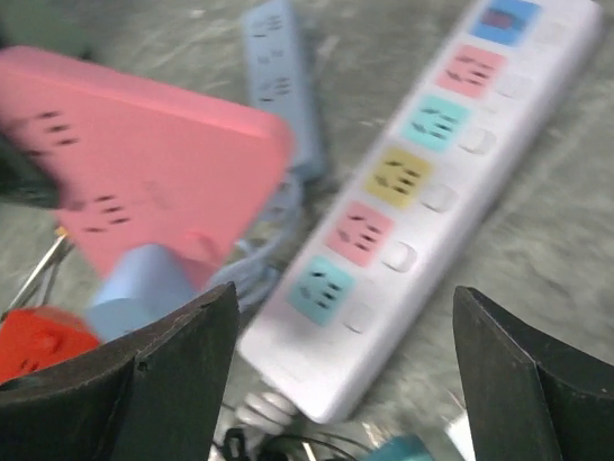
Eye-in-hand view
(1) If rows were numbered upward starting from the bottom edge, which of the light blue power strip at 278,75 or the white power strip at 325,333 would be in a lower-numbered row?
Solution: the white power strip
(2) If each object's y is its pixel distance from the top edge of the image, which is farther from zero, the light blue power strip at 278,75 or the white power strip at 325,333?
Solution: the white power strip
